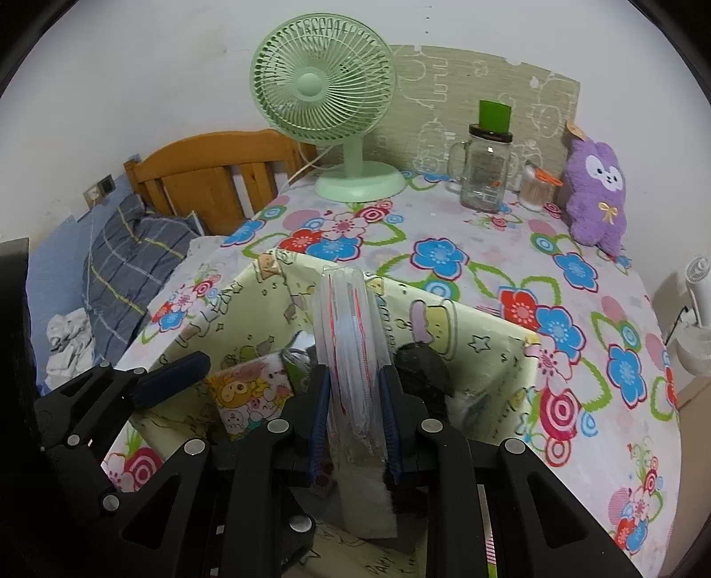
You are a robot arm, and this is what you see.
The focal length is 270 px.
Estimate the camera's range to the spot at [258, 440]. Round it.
0.07 meters or so.

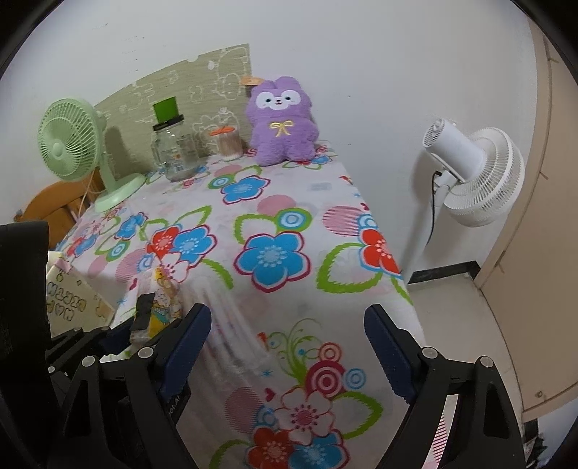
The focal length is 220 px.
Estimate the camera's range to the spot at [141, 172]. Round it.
0.55 meters or so.

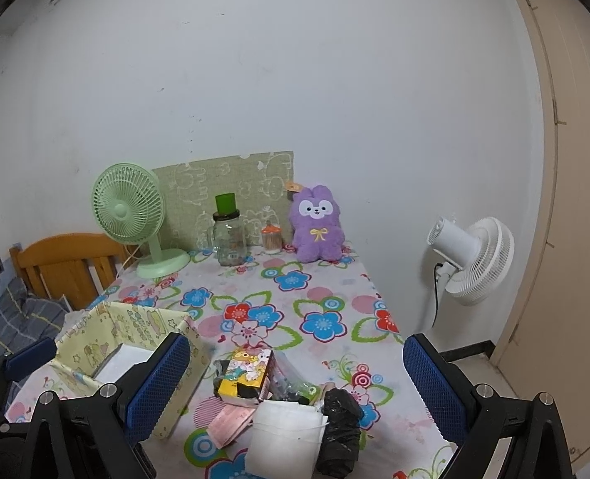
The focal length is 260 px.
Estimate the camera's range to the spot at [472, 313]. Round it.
0.95 meters or so.

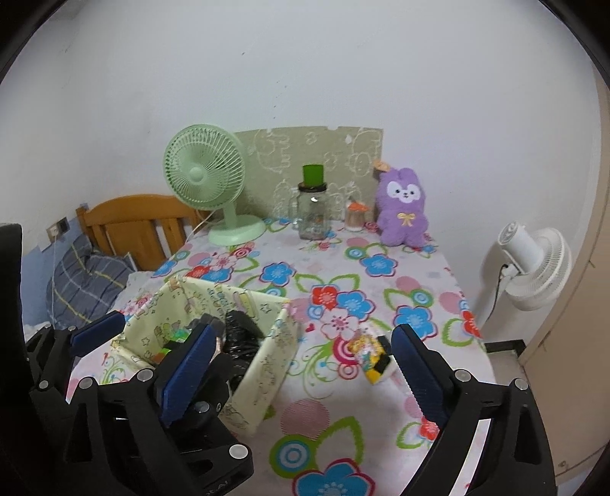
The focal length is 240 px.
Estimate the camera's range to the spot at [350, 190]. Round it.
0.66 meters or so.

